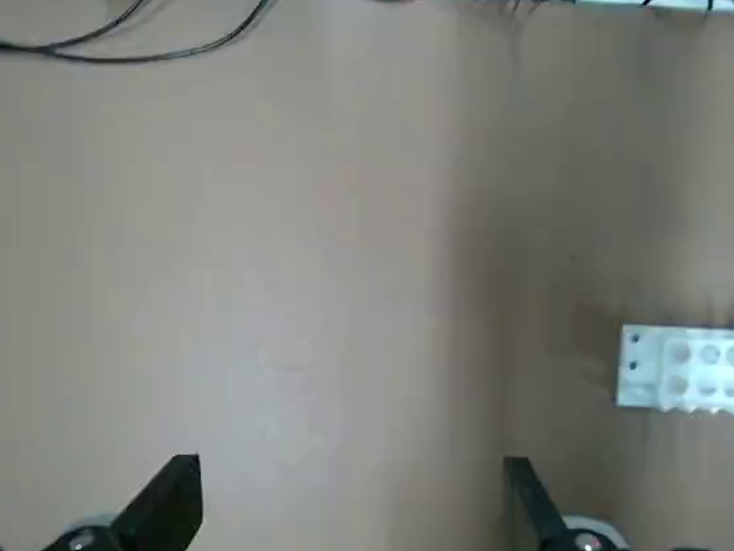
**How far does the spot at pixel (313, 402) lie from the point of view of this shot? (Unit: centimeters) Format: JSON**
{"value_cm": 63.8}

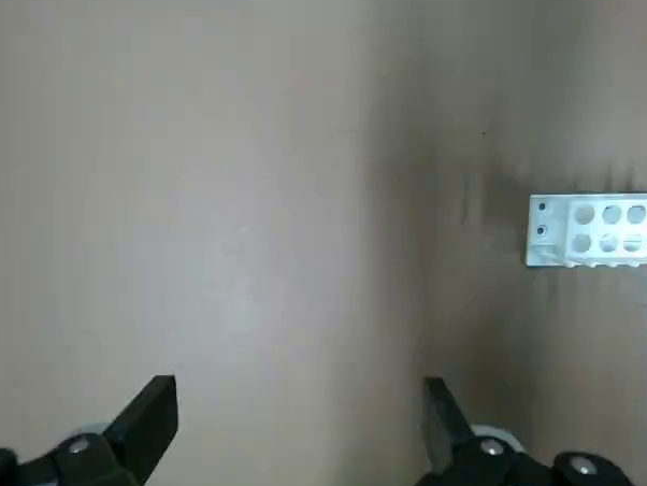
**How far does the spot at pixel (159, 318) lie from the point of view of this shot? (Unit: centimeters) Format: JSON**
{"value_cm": 60.5}

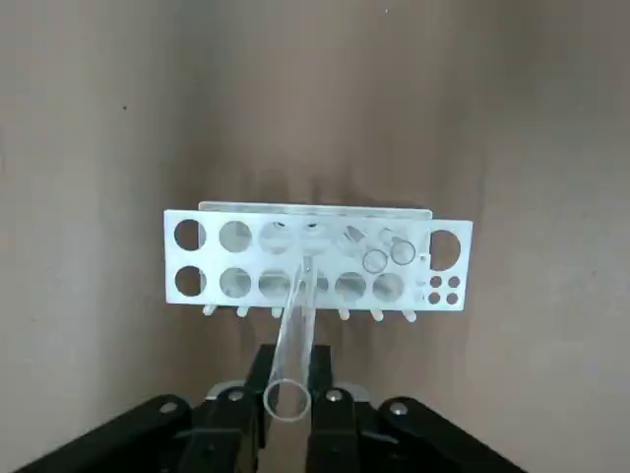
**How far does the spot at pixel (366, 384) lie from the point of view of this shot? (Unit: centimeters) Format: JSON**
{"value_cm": 40.0}

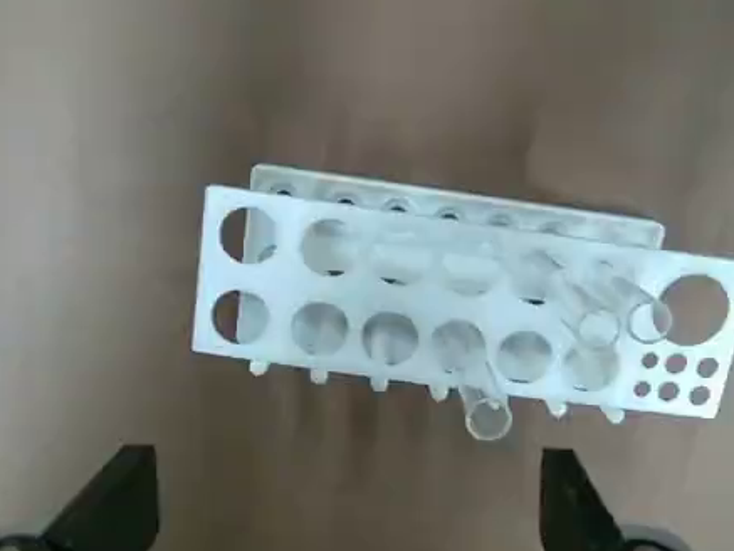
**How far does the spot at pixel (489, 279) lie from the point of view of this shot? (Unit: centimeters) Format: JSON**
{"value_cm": 26.1}

